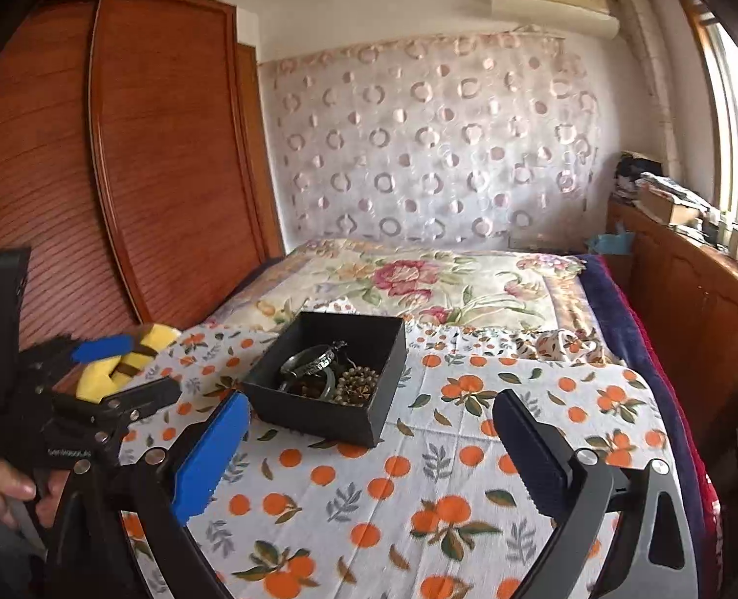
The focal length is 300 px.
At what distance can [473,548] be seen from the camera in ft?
0.477

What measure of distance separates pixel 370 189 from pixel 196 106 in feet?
4.499

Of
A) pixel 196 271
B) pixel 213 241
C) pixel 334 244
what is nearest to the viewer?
pixel 196 271

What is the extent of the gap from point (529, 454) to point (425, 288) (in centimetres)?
100.7

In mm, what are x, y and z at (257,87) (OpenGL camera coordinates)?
(-863, 1664, -1802)

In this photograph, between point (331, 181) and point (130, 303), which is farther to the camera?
point (331, 181)

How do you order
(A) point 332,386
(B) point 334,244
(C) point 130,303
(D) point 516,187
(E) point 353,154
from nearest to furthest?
(A) point 332,386, (C) point 130,303, (B) point 334,244, (D) point 516,187, (E) point 353,154

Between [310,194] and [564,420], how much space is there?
2260mm

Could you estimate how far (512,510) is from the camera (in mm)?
165

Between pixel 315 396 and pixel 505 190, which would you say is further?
pixel 505 190

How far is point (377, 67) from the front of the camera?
1.587m

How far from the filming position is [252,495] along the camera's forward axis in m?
0.201

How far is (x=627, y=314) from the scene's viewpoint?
72.9 centimetres

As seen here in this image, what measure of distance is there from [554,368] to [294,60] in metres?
2.450

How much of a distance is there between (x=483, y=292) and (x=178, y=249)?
108.7cm

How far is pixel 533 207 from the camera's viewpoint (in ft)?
5.676

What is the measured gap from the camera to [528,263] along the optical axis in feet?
3.744

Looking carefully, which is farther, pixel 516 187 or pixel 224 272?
pixel 516 187

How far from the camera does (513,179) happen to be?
5.596ft

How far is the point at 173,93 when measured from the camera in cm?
72.9

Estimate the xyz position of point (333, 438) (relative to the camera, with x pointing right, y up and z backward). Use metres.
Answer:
(-0.032, -0.125, -0.249)

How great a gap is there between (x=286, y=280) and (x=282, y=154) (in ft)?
4.759

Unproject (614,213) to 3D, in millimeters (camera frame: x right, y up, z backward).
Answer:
(1617, 590, -1443)
